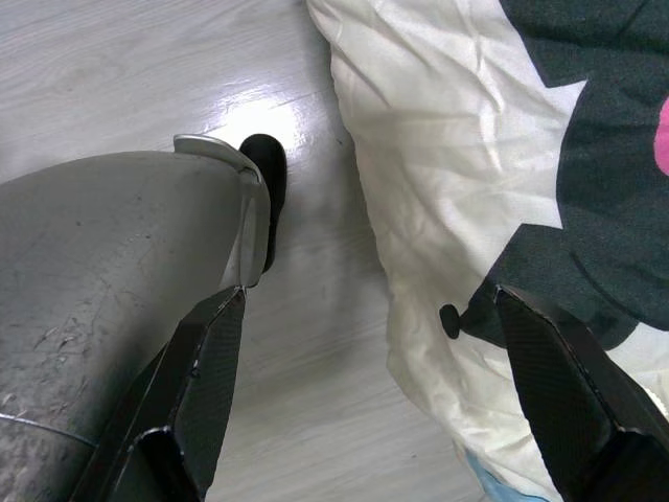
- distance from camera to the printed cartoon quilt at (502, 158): 6.4 inches.
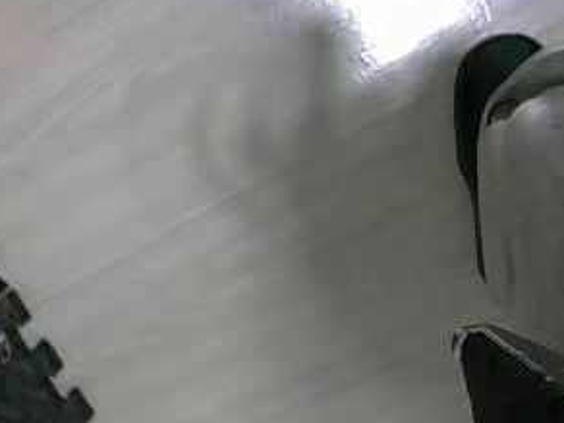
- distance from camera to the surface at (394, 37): 23.5 inches.
